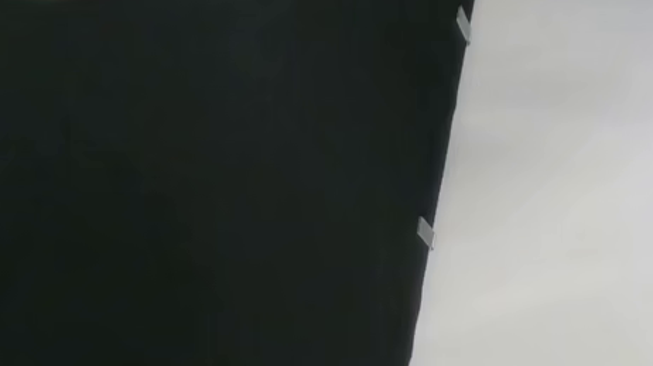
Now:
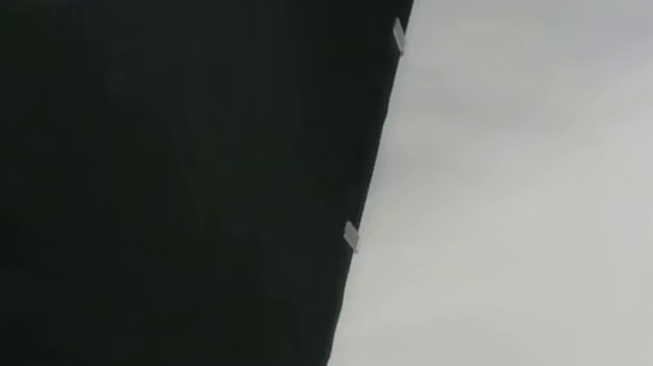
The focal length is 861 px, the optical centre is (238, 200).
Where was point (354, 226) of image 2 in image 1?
[427, 223]
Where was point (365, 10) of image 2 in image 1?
[425, 1]
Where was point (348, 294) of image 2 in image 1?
[426, 293]
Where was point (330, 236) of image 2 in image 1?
[402, 233]
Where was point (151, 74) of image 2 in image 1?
[205, 78]
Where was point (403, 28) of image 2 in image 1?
[467, 17]
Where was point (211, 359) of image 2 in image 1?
[285, 363]
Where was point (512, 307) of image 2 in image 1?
[601, 296]
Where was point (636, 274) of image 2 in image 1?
out of view
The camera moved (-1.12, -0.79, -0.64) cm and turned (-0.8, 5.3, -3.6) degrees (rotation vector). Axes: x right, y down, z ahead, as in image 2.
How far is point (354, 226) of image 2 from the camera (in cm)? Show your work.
Match in image 1: (427, 223)
Lens distortion: small
Without the rotation = (427, 223) rotated by (0.8, -5.3, 3.6) degrees = (344, 220)
Disparity in x = 344 - 354 = -10 px
Pixels from centre = 344 - 238 = 106 px
Depth = (focal length * move right - pixels from centre * move ahead) / disparity = (861 * (-1.12) - 106 * (-0.64)) / (-10) = (-964.32 - (-67.84)) / (-10) = -896.48 / (-10) = 89.6 cm
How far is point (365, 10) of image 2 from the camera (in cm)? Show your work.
Match in image 1: (425, 1)
Lens distortion: small
Without the rotation = (425, 1) rotated by (0.8, -5.3, 3.6) degrees = (356, 1)
Disparity in x = 356 - 365 = -9 px, too small to triangulate
Estimated depth ~ 87.8 cm
